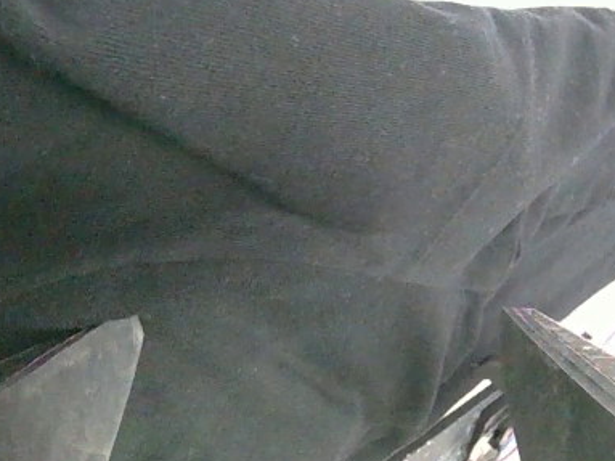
how far to the black cloth near <304, 169> from the fingertips
Measure in inches. Format: JSON Answer: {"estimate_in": 1.4}
